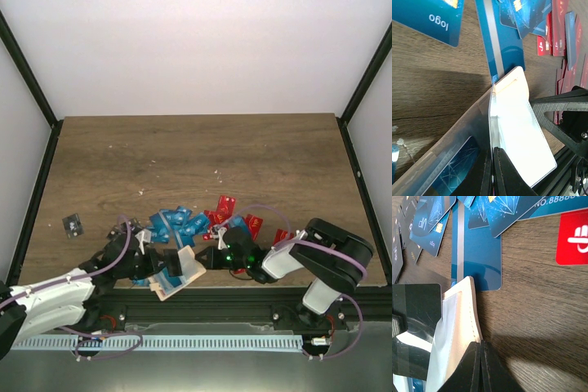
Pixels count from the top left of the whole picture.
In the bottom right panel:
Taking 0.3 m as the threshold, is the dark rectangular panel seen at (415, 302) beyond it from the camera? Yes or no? no
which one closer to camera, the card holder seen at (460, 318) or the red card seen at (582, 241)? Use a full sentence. Between the card holder seen at (460, 318) and the red card seen at (582, 241), the one that comes first in depth is the red card.
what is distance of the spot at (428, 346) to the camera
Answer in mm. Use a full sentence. The range from the camera to the spot at (428, 346) is 131 mm.
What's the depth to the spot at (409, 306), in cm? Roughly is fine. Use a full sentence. The distance from the camera to the spot at (409, 306) is 13 cm.
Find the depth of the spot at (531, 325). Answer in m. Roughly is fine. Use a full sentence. The spot at (531, 325) has a depth from the camera of 0.08 m.
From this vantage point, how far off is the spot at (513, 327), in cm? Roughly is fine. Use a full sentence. Measured from the camera, the spot at (513, 327) is 9 cm away.
